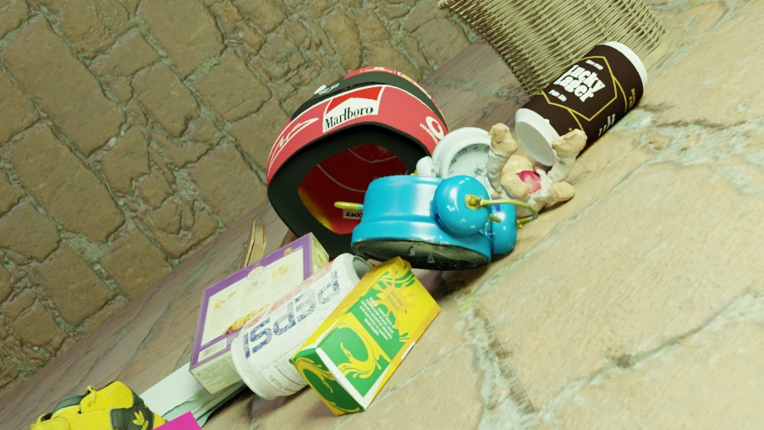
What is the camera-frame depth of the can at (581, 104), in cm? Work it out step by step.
Opposite edges: (525, 149), (638, 57)
True size across the view ≈ 14.5 cm
Apparent size = √((638 - 525)² + (149 - 57)²) = 146 px
Focal length ≈ 780 px
Depth = focal length · true size / apparent size = 780 · 14.5 / 146 = 77.5 cm
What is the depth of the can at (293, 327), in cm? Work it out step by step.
Opposite edges: (347, 252), (267, 400)
True size across the view ≈ 15.0 cm
Apparent size = √((347 - 267)² + (400 - 252)²) = 168 px
Depth = focal length · true size / apparent size = 780 · 15.0 / 168 = 69.6 cm
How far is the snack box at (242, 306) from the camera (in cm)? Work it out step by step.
Opposite edges: (310, 233), (200, 383)
True size across the view ≈ 19.6 cm
Apparent size = √((310 - 200)² + (383 - 233)²) = 186 px
Depth = focal length · true size / apparent size = 780 · 19.6 / 186 = 82.2 cm
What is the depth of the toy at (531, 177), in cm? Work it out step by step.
Opposite edges: (490, 143), (586, 143)
True size across the view ≈ 8.7 cm
Apparent size = 586 - 490 = 96 px
Depth = focal length · true size / apparent size = 780 · 8.7 / 96 = 70.7 cm
